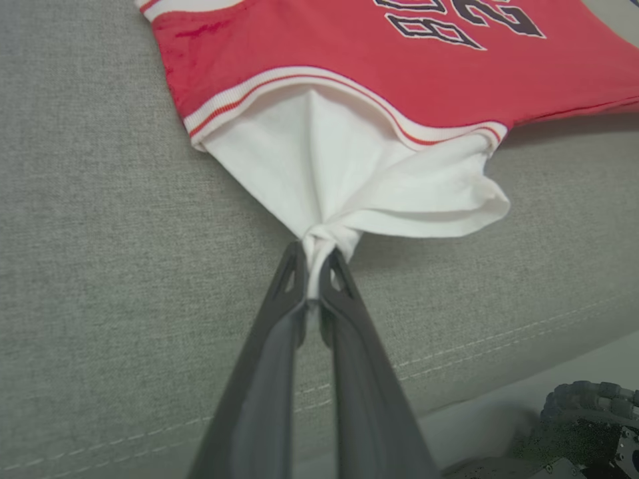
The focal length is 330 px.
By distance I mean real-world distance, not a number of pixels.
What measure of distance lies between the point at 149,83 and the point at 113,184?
0.055 meters

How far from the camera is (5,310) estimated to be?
0.339 ft

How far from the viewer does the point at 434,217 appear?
0.133 metres

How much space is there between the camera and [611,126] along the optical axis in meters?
0.248

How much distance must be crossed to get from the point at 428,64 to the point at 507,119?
0.189 ft

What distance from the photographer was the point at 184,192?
0.134 metres

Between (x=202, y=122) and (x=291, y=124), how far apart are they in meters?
0.038

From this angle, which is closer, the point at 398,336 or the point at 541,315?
the point at 398,336

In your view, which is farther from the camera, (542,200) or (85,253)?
(542,200)

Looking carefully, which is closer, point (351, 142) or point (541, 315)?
point (351, 142)

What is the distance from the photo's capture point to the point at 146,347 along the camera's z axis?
115 millimetres

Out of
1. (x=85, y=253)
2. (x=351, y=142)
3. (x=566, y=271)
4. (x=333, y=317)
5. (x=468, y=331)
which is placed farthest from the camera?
(x=566, y=271)

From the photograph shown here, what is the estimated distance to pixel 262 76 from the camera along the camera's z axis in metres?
0.134

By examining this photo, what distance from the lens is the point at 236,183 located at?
0.465ft

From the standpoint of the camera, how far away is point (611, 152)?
237mm

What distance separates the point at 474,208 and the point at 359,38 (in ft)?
0.417

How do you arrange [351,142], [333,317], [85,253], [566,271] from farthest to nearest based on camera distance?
[566,271] → [351,142] → [85,253] → [333,317]

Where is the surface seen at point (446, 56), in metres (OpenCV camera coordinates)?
(0.083, -0.119, 0.210)

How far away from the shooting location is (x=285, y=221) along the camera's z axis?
126 millimetres

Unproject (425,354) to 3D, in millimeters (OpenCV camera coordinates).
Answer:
(50, 54, 156)

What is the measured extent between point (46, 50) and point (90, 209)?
3.42 inches

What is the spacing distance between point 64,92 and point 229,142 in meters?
0.078

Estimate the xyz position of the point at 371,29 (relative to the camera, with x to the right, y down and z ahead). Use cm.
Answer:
(3.3, -13.2, 20.0)
